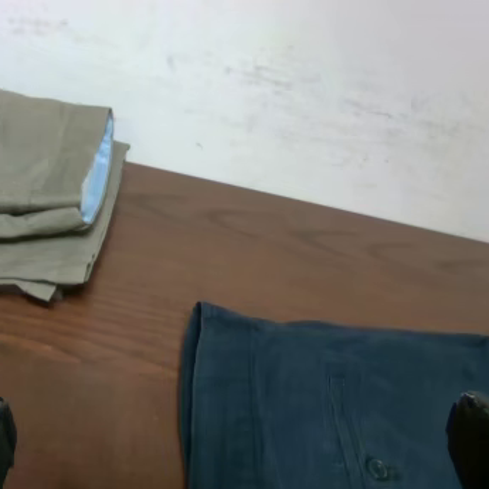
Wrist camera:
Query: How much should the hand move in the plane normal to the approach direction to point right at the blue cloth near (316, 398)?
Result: right 6.1 cm; down 16.6 cm
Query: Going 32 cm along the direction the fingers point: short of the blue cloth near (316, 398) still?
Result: no
